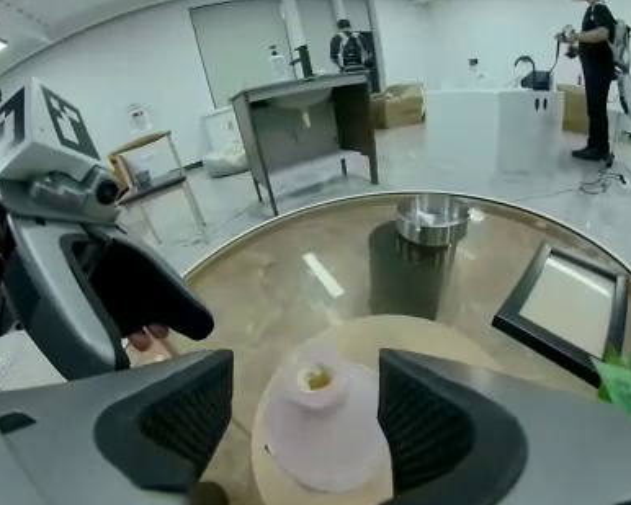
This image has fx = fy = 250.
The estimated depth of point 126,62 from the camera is 254 centimetres.
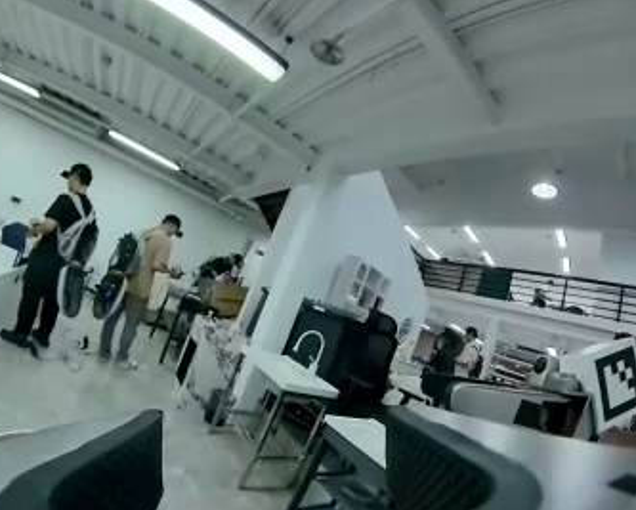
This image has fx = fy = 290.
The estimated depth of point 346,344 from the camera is 231 centimetres.
